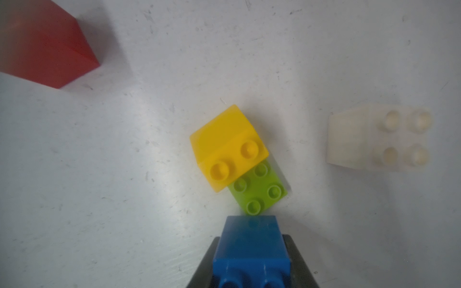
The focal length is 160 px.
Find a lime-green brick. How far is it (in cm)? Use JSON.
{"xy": [262, 192], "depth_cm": 10.1}
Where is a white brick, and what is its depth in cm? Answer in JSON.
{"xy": [374, 139], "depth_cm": 7.9}
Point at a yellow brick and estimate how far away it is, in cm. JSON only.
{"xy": [227, 144], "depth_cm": 8.1}
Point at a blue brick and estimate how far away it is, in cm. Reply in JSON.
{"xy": [250, 236], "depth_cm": 8.2}
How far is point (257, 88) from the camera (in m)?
0.108
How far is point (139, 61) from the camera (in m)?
0.103
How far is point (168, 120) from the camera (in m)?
0.106
